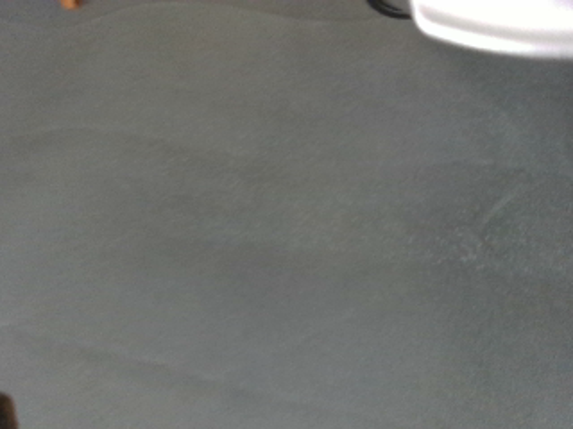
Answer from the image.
Operator: In the actual world, the surface at 136,353 is how far from the surface at 401,127? I need it in cm.
Robot: The Euclidean distance from the surface at 136,353 to the surface at 401,127 measures 20.4 cm.
Operator: Of the surface at 282,231 and the surface at 140,79, which sits deeper in the scene?
Robot: Measured from the camera, the farther of the surface at 282,231 and the surface at 140,79 is the surface at 140,79.
Operator: distance from camera to the surface at 136,353? I need it in cm.
Robot: Measured from the camera, the surface at 136,353 is 29.7 cm away.
